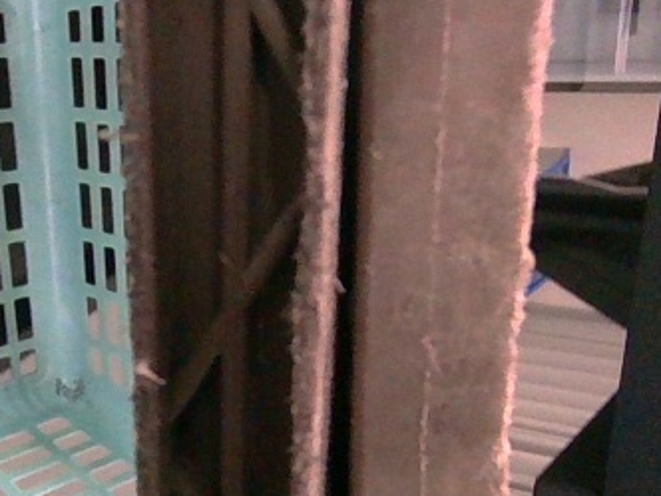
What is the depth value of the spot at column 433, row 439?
7.3 centimetres.
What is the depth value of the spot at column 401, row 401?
7.4 centimetres.
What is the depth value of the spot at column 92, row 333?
36.1 centimetres.
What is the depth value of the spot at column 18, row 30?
34.0 centimetres.
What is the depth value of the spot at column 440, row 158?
7.5 centimetres.
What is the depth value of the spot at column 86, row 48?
33.1 centimetres.
